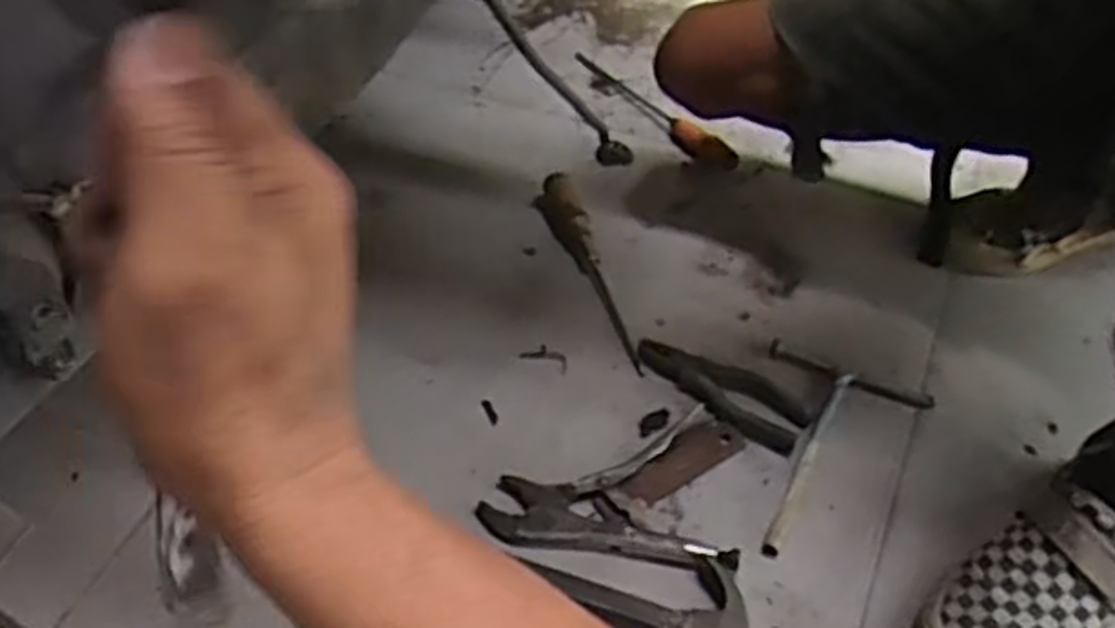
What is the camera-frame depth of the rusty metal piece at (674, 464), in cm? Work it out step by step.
Edge pixels: (625, 495), (733, 428)
Physical size across the line of sight: about 11.4 cm
Apparent size = sqrt((733 - 625)^2 + (495 - 428)^2) = 127 px
Focal length: about 1040 px
Distance from the camera = focal length * physical size / apparent size = 1040 * 11.4 / 127 = 93.4 cm
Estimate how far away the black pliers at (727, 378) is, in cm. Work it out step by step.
Edge pixels: (641, 339), (797, 439)
Physical size across the line of sight: about 17.7 cm
Apparent size = sqrt((797 - 641)^2 + (439 - 339)^2) = 185 px
Distance from the camera = focal length * physical size / apparent size = 1040 * 17.7 / 185 = 99.5 cm
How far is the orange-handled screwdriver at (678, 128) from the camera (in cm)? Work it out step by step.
Edge pixels: (575, 57), (738, 158)
Physical size across the line of sight: about 23.4 cm
Apparent size = sqrt((738 - 575)^2 + (158 - 57)^2) = 192 px
Distance from the camera = focal length * physical size / apparent size = 1040 * 23.4 / 192 = 126.8 cm
